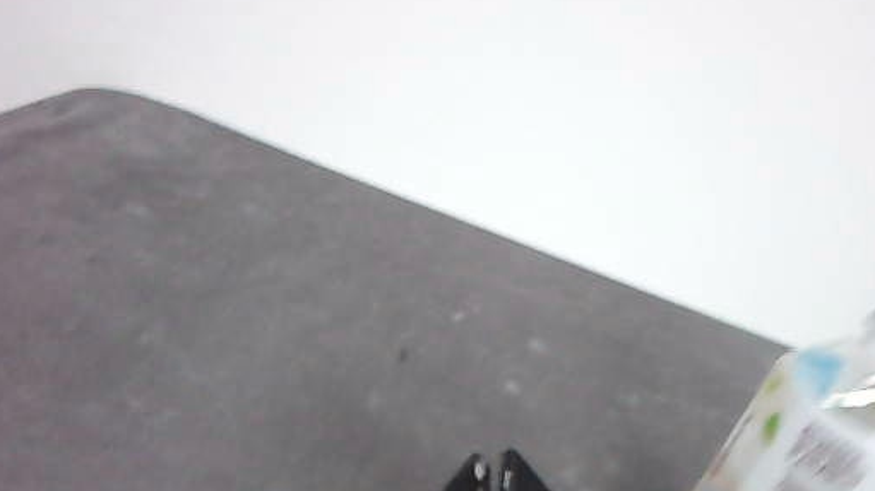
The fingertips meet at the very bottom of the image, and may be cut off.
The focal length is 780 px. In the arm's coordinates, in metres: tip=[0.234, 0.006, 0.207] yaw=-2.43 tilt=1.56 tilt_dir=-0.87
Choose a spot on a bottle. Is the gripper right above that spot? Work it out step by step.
Bottle: pixel (843, 447)
Where the gripper would land: below the picture
Gap right in the picture ≈ 0.118 m
Gap up in the picture ≈ 0.100 m
Picture right, in the arm's axes = (cos(yaw), sin(yaw)) = (cos(-2.43), sin(-2.43)) = (-0.757, -0.653)
Picture up, in the arm's axes = (-sin(yaw), cos(yaw)) = (0.653, -0.757)
Move = gap right × picture right + gap up × picture up = 0.118 × (-0.757, -0.653) + 0.100 × (0.653, -0.757) = (-0.024, -0.153) m
New position = tip + move = (0.234, 0.006) + (-0.024, -0.153) = (0.210, -0.147) m
Distance to move = √((-0.024)² + (-0.153)²) = 0.155 m
Lined up (within 0.02 m)? 0.155 ≥ 0.02, so no
